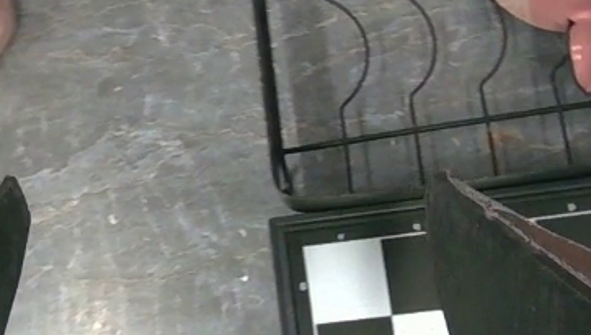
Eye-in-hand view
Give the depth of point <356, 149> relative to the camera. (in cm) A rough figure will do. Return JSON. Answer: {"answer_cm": 37}
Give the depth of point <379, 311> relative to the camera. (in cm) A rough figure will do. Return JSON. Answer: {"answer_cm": 33}
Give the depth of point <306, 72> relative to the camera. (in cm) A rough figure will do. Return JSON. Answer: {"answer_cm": 39}
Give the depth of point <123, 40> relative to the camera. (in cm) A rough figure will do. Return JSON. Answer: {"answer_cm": 40}
